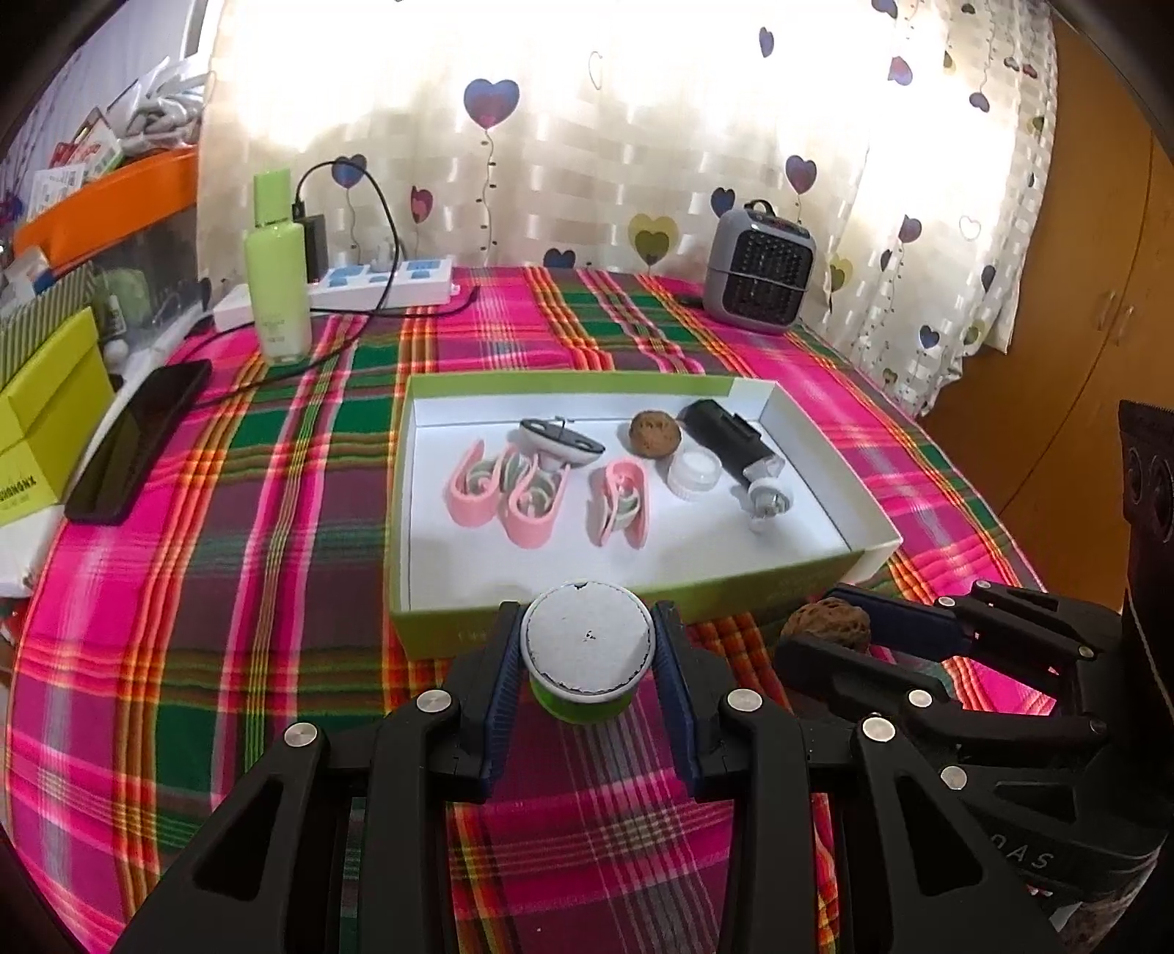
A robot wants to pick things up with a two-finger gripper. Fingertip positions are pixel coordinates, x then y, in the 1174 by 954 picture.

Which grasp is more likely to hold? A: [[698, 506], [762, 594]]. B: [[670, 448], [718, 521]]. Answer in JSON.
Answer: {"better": "B", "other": "misses"}

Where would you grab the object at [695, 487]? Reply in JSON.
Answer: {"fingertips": [[651, 465], [731, 500]]}

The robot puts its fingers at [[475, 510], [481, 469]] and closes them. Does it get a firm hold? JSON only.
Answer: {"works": false, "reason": "too_narrow"}

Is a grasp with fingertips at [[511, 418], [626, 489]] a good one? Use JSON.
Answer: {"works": false, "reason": "blocked"}

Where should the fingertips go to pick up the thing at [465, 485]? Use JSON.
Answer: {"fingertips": [[451, 465], [583, 508]]}

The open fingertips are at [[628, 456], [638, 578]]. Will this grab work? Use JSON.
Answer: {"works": true}

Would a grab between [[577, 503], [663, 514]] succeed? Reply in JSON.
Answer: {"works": true}

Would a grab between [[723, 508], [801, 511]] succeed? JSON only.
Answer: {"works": true}

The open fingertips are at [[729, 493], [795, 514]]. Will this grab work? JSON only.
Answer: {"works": true}

